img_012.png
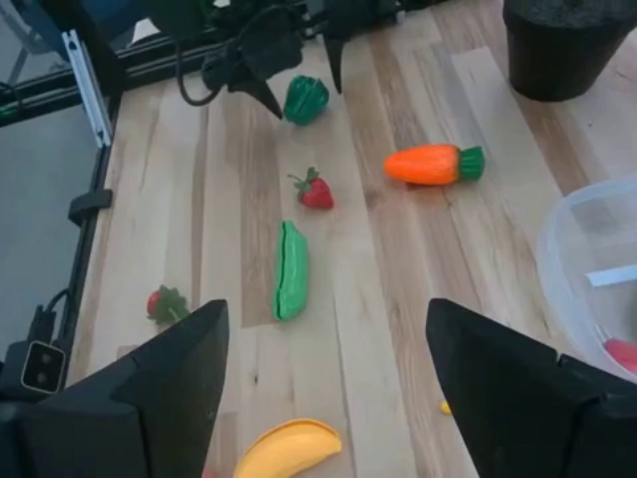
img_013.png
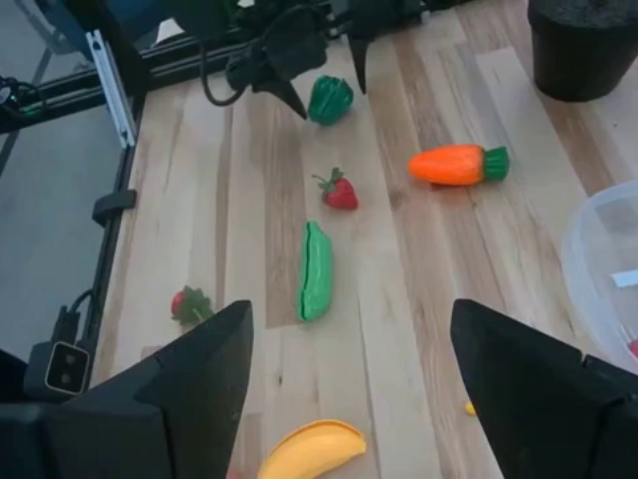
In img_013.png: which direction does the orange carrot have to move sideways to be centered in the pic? left
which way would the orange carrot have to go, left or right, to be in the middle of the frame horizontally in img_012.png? left
